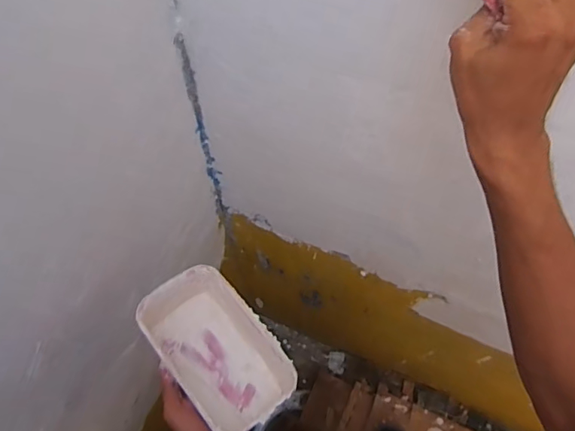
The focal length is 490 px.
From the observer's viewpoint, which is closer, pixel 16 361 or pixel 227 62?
pixel 16 361

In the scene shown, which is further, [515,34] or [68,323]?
[68,323]

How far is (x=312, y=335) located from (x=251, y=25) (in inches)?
48.13

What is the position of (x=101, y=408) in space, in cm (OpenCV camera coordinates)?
(-29.8, 30.9, 76.8)

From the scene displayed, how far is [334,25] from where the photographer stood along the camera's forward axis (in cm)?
46.6

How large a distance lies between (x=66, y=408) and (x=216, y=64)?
50.6 cm

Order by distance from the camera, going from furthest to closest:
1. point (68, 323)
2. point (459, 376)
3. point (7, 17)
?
point (459, 376) → point (68, 323) → point (7, 17)

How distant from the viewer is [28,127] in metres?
0.400

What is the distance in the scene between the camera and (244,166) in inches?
32.89

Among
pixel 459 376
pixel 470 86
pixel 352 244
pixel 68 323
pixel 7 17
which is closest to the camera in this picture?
pixel 470 86

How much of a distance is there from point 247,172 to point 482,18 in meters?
0.577

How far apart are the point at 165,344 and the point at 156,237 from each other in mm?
199

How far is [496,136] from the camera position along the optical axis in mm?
313

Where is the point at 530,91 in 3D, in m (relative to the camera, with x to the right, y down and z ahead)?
(0.146, -0.074, 0.295)

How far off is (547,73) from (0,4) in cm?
36.3

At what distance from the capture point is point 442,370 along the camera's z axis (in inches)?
57.21

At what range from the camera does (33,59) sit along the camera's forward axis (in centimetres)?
38.1

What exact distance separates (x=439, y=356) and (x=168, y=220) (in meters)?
1.028

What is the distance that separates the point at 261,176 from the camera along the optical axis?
2.773 feet

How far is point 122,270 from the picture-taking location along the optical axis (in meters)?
0.671

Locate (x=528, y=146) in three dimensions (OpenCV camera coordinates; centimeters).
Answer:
(15.6, -4.5, 31.7)

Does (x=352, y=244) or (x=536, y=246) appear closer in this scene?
(x=536, y=246)

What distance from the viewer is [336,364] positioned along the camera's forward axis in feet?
5.035
